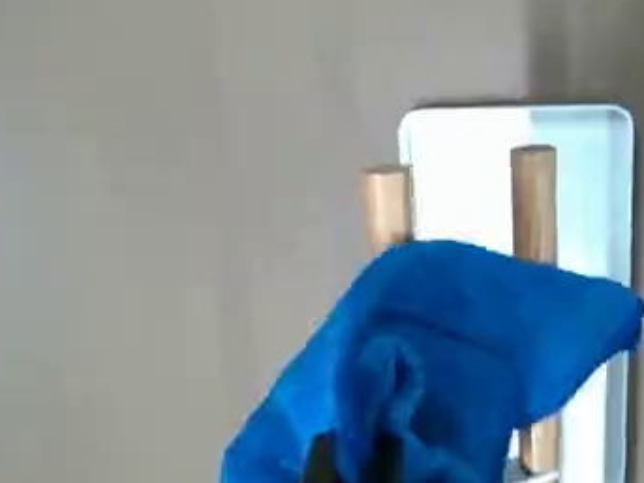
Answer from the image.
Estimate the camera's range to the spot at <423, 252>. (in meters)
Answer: 0.188 m or so.
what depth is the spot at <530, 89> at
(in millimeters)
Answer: Around 310 mm.
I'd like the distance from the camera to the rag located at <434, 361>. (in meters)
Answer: Roughly 0.173 m.
